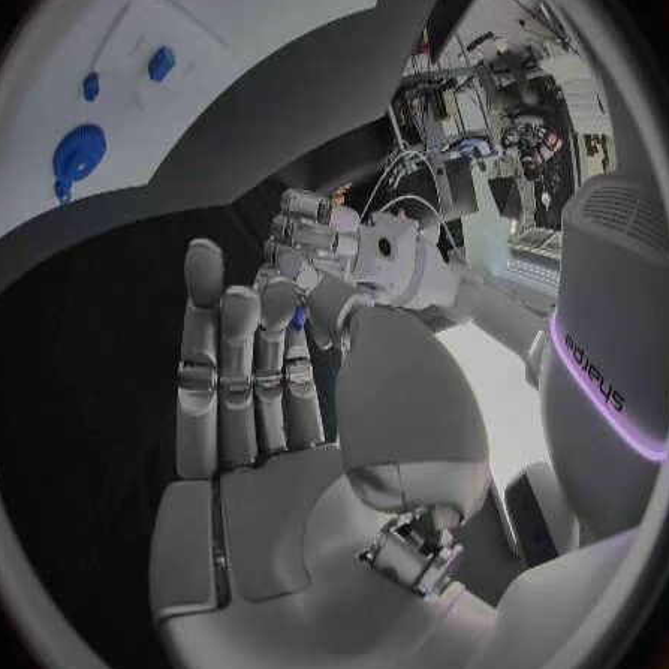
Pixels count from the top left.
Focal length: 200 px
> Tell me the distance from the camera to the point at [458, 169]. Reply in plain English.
From where the picture was taken, the point at [458, 169] is about 959 mm away.
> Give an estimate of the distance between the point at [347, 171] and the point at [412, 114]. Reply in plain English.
The direct distance between the point at [347, 171] and the point at [412, 114] works out to 536 mm.
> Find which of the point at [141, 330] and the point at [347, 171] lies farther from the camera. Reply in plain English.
From the camera's viewpoint, the farther of the point at [141, 330] and the point at [347, 171] is the point at [347, 171].
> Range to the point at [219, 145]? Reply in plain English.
Seen from the camera, the point at [219, 145] lies at a depth of 269 mm.
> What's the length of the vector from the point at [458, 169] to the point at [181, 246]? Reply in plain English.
The distance from the point at [458, 169] to the point at [181, 246] is 1548 mm.
